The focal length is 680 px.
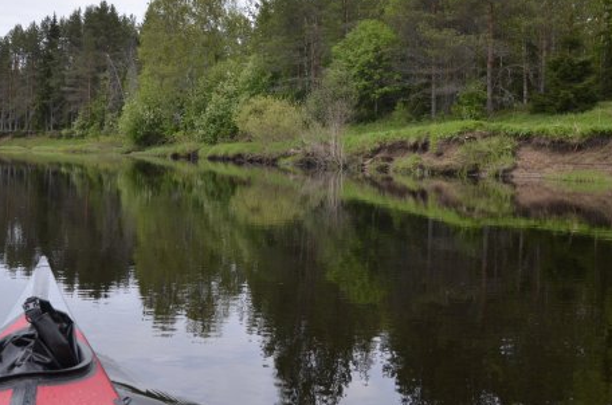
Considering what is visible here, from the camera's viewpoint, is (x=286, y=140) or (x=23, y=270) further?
(x=286, y=140)

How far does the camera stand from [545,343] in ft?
26.4

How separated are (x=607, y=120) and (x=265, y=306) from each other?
91.8 ft

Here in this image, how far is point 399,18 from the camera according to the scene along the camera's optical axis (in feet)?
139

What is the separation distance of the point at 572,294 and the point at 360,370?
483 centimetres

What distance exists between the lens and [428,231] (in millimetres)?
16973

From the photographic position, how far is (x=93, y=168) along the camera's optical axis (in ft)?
150

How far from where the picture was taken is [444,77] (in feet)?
144

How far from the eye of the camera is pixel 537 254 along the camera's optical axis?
13803mm

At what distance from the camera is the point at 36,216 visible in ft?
64.2

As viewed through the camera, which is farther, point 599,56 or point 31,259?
point 599,56

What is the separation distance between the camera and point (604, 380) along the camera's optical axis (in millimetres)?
6900

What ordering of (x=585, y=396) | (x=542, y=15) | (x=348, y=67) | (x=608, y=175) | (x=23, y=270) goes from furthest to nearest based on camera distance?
(x=348, y=67), (x=542, y=15), (x=608, y=175), (x=23, y=270), (x=585, y=396)

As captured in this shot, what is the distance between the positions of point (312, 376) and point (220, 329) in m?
1.98

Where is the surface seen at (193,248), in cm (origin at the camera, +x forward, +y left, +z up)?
(1444, 240, -98)

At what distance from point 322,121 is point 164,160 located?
2019 cm

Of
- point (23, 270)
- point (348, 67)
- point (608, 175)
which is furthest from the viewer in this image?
point (348, 67)

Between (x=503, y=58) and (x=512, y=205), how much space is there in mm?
24345

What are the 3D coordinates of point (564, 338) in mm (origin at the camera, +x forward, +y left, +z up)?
(8257, -3042, -1598)

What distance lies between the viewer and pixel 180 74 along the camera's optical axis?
5891cm

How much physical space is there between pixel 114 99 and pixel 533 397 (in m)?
75.3

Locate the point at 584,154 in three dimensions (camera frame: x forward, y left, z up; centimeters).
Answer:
(3269, -1317, 229)

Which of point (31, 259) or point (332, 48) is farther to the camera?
point (332, 48)
